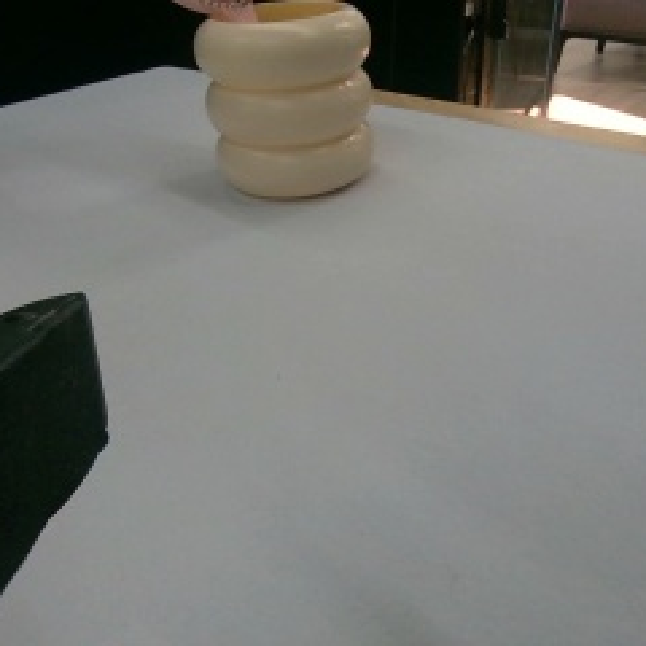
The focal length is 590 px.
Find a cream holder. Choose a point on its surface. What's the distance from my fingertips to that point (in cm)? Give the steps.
Where the fingertips would meet: at (395, 357), depth ~ 11.2 cm
Cream holder: at (292, 90), depth ~ 32.4 cm
Ahead = object depth - fingertip depth = 32.4 - 11.2 = 21.2 cm
Right of the fingertips ~ -4.0 cm
Down from the fingertips ~ -13.6 cm
Straight-line distance = sqrt(ahead**2 + right**2 + down**2) = sqrt(21.2**2 + (-4.0)**2 + (-13.6)**2) = 25.5 cm
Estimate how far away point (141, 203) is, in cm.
37.4
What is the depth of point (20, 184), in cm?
41.1
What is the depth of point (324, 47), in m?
0.31
